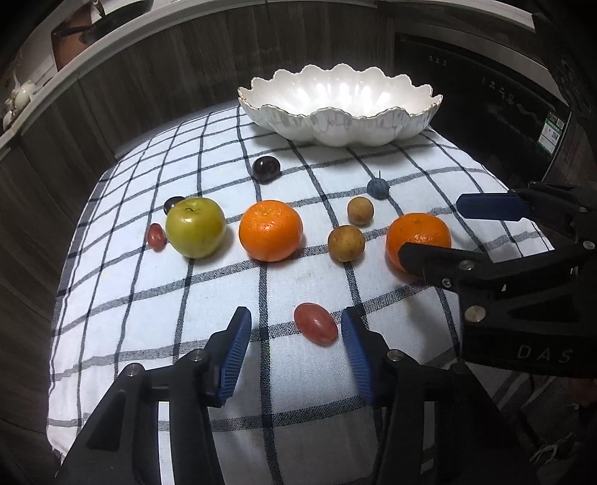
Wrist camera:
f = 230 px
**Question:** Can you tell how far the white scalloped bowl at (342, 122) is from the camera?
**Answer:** 18.6 cm

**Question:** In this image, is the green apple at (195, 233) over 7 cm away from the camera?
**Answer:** yes

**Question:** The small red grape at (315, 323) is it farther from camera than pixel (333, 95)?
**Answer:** no

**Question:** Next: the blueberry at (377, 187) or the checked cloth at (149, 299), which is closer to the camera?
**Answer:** the checked cloth

